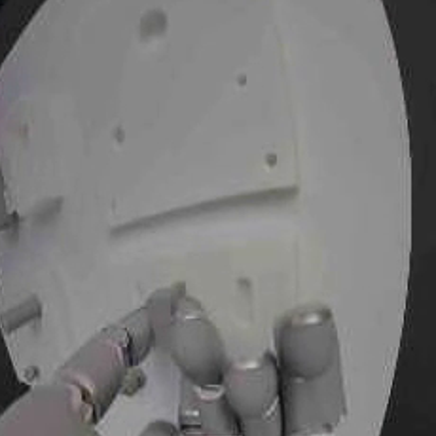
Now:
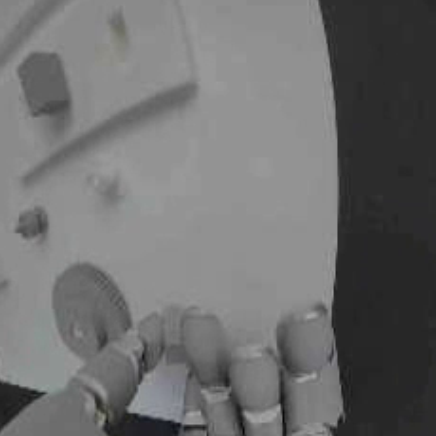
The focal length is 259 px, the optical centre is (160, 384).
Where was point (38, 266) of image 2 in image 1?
[126, 404]
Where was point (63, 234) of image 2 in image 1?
[157, 397]
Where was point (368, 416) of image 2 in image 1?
out of view
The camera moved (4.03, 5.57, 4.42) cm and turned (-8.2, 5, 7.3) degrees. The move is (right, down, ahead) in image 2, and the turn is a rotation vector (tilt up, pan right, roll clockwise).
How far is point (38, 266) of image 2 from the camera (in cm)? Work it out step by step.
In image 1: (126, 404)
Lens distortion: too large to triangulate
Estimated depth ≈ 16.6 cm
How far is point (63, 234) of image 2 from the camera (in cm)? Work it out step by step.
In image 1: (157, 397)
Lens distortion: too large to triangulate
Estimated depth ≈ 14.2 cm
